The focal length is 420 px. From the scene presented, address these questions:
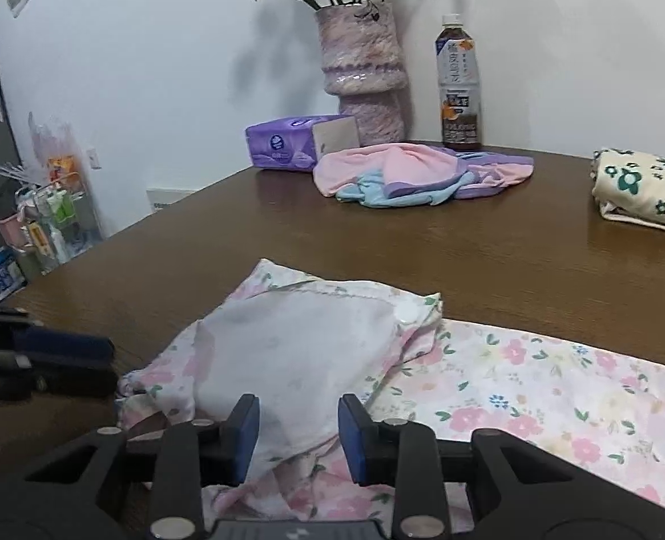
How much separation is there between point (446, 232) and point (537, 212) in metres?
0.11

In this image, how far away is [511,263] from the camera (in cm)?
30.9

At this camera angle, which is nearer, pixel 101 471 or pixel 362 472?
pixel 101 471

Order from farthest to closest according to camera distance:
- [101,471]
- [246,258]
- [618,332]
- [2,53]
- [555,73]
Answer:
[2,53] → [555,73] → [246,258] → [618,332] → [101,471]

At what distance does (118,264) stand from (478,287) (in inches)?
13.80

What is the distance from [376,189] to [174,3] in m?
0.88

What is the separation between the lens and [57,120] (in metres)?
1.54

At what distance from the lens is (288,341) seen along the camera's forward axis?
21.1 centimetres

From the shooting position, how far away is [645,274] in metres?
0.27

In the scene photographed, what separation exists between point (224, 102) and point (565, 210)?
83.4 cm

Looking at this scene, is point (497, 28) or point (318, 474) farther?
point (497, 28)

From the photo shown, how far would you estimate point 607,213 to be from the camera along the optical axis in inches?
14.08

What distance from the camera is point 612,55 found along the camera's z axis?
46.7cm

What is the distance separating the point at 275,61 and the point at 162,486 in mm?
902

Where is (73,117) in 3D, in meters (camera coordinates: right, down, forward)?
(-1.042, -0.653, 1.435)

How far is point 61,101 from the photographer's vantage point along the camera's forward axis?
1.44 metres

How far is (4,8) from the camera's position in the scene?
1435 millimetres

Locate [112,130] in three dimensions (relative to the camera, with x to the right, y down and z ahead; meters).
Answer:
(-0.764, -0.509, 1.301)

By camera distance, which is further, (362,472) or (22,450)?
(22,450)

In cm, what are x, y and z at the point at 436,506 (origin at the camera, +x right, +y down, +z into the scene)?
(1.8, 3.8, 6.1)

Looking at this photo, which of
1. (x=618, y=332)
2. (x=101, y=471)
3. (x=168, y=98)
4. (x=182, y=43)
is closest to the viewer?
(x=101, y=471)

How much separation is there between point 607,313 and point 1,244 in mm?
2842

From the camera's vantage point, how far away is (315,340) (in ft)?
0.68
